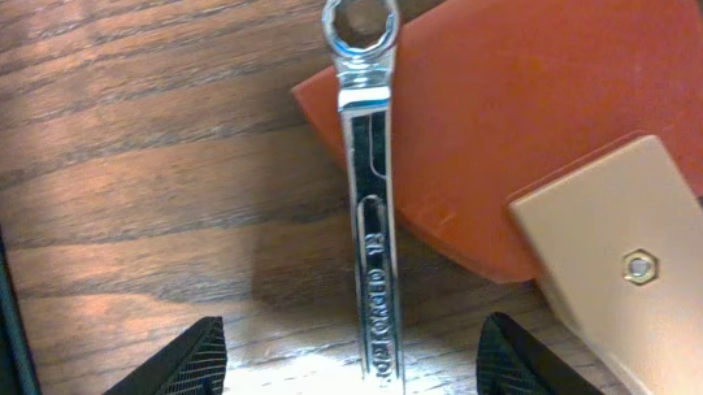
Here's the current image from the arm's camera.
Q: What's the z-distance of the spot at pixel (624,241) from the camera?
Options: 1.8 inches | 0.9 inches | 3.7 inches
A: 3.7 inches
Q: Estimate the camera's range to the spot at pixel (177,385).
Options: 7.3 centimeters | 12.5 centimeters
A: 7.3 centimeters
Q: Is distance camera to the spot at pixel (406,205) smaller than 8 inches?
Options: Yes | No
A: Yes
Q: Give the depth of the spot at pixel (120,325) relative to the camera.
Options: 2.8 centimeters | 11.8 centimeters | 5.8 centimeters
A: 11.8 centimeters
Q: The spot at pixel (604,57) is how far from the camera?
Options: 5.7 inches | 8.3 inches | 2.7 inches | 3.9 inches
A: 3.9 inches
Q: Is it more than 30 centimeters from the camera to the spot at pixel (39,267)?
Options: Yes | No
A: No
